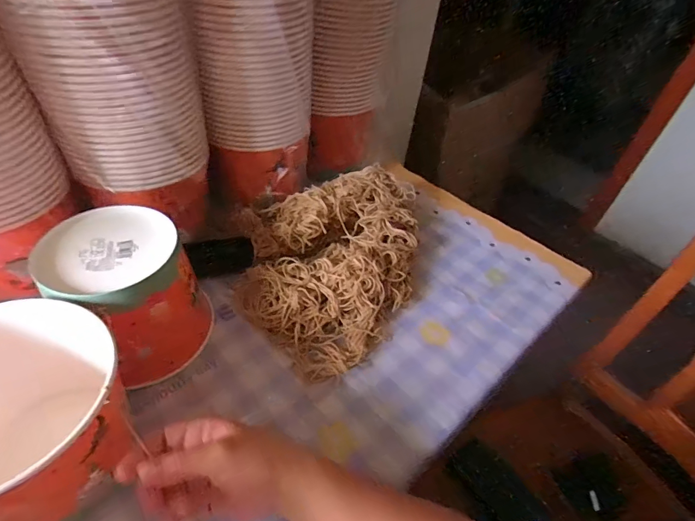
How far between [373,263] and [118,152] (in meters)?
0.31

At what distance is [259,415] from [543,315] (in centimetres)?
40.6

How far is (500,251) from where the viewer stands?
64.8cm

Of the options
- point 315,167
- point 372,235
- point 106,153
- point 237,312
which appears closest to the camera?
point 106,153

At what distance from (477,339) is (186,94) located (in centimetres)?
45.1

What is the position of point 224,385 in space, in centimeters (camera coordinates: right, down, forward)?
(-13.1, 13.4, 42.2)

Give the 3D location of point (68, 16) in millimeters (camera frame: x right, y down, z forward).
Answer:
(-235, -206, 335)

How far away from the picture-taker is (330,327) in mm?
490

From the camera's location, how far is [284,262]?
1.616 feet

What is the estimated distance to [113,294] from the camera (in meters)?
0.35

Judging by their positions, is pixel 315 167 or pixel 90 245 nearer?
pixel 90 245

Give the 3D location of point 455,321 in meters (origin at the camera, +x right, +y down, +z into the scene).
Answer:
(0.142, 0.081, 0.535)

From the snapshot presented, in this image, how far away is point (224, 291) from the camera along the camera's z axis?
520 millimetres

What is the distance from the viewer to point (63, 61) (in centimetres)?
35.7

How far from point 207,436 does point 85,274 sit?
0.20 metres

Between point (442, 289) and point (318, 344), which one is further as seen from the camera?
point (442, 289)

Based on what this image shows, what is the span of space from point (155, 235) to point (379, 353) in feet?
0.92

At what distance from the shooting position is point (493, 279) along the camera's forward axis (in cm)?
59.5

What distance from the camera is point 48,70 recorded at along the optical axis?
1.179 feet

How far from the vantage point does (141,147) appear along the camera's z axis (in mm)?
423

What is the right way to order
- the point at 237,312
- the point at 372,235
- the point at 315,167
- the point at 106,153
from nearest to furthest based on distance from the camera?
1. the point at 106,153
2. the point at 237,312
3. the point at 372,235
4. the point at 315,167

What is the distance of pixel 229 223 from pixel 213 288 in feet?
0.35

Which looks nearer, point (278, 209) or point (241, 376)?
point (241, 376)
